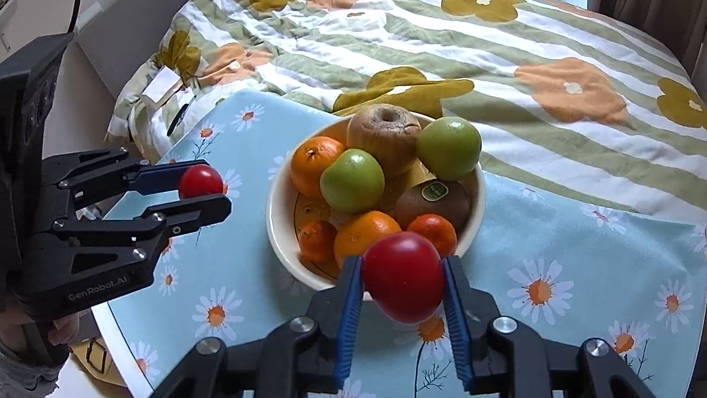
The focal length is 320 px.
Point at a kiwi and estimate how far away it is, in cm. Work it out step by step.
Location: (434, 196)
Endpoints: (396, 203), (470, 206)
Apparent size = √((470 - 396)² + (206 - 203)²) = 74 px
True size ≈ 6.2 cm
Distance from the camera = focal length · true size / apparent size = 320 · 6.2 / 74 = 26.8 cm
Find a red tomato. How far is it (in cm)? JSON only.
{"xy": [403, 275], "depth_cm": 10.7}
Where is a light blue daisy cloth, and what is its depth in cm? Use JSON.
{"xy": [576, 270], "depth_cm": 24.5}
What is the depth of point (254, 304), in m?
0.259
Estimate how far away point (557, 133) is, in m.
0.567
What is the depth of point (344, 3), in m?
1.008
